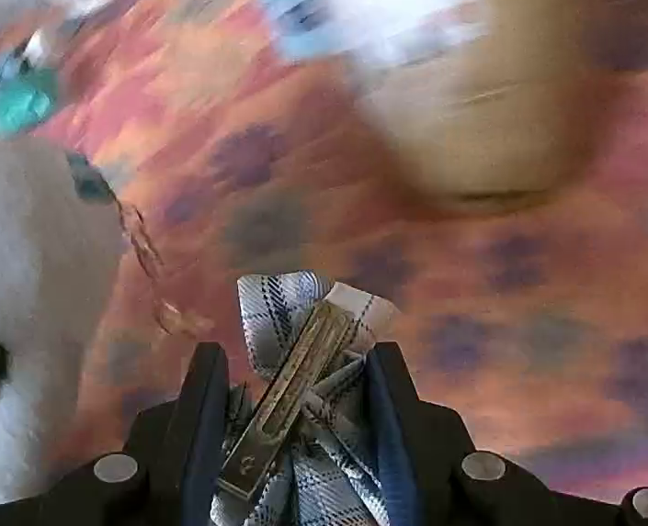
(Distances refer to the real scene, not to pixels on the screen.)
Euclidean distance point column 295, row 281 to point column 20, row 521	83 millimetres
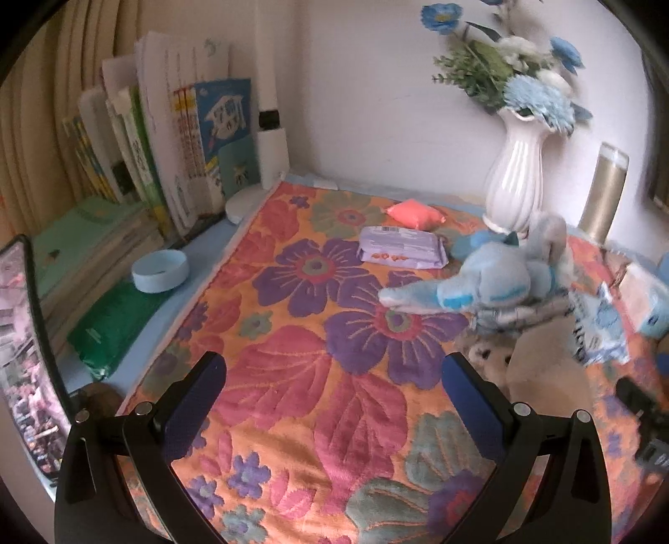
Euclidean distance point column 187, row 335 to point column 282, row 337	82 millimetres
